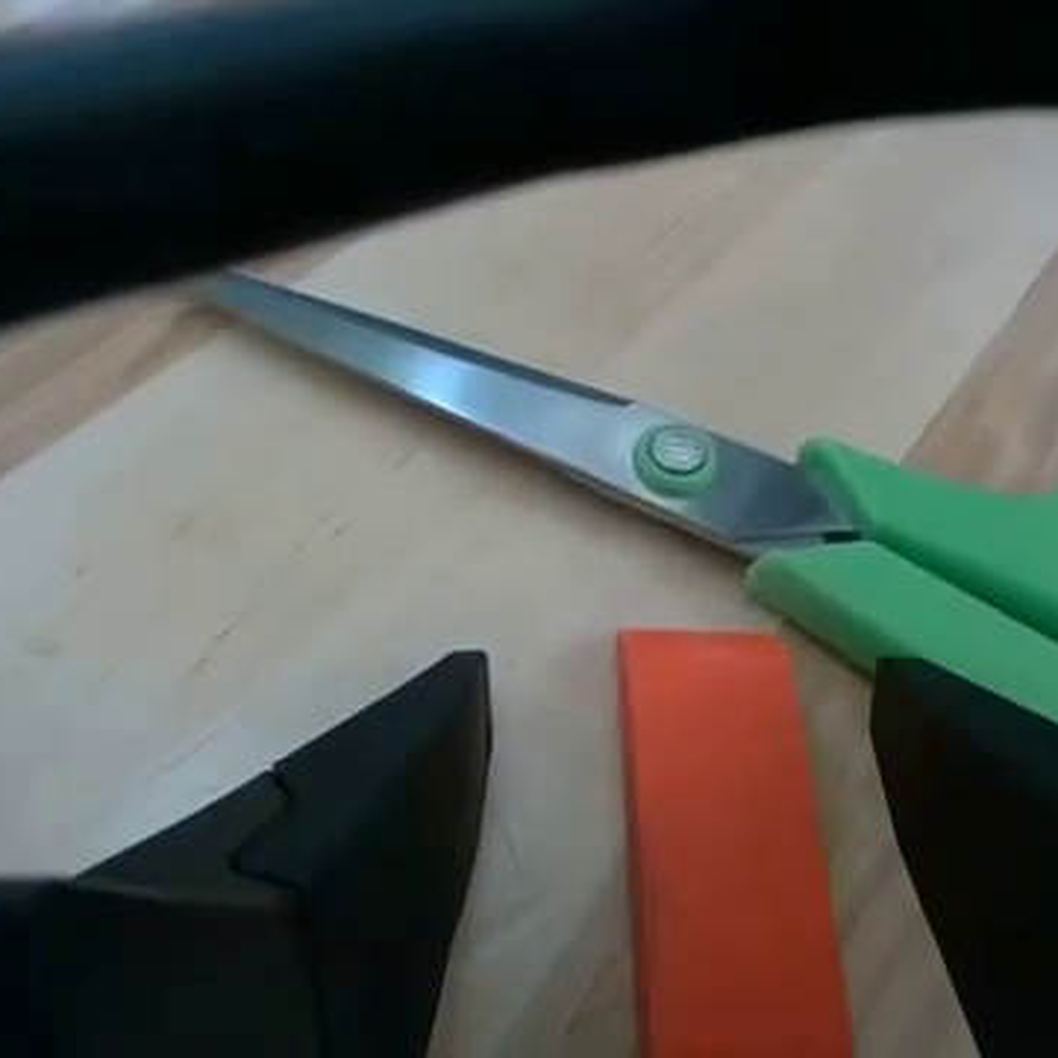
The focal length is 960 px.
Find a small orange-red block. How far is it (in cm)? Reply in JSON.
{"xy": [727, 839], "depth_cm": 9.5}
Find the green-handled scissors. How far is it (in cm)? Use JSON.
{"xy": [1035, 592], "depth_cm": 11.3}
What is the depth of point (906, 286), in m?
0.148
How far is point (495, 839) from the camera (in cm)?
9.7
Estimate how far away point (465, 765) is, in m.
0.093
